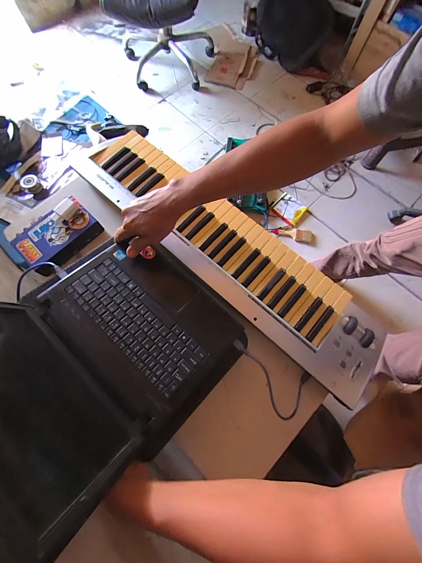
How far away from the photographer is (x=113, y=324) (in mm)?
400

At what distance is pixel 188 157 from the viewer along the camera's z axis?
4.506ft

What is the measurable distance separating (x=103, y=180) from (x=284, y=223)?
96.1 centimetres

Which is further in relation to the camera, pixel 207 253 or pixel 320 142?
pixel 207 253

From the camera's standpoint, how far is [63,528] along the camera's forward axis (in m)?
0.185

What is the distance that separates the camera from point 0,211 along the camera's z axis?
29.70 inches

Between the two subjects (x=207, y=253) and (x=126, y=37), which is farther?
(x=126, y=37)

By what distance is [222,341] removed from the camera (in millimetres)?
417

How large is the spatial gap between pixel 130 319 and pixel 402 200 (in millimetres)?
1549

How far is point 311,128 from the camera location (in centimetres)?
31.7

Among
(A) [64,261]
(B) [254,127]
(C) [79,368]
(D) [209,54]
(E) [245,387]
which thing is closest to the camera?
(C) [79,368]

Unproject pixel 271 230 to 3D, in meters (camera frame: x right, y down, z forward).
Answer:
(0.321, -0.270, 1.256)

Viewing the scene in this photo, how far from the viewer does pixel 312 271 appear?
1.651 feet

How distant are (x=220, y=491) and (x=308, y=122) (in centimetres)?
47.4

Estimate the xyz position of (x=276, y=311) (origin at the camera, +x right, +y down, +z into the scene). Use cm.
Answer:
(13.2, 6.0, 47.5)

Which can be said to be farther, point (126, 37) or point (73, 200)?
point (126, 37)

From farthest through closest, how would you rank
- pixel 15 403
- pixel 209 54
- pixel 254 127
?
pixel 209 54 > pixel 254 127 > pixel 15 403

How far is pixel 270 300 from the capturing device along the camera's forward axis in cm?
48.2

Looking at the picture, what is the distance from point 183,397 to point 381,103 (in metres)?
0.451

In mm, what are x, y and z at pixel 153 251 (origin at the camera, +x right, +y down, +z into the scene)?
(-114, -59, 469)

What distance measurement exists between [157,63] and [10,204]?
144.3 centimetres

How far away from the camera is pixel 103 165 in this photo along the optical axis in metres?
0.576

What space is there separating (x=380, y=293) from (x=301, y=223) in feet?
1.714
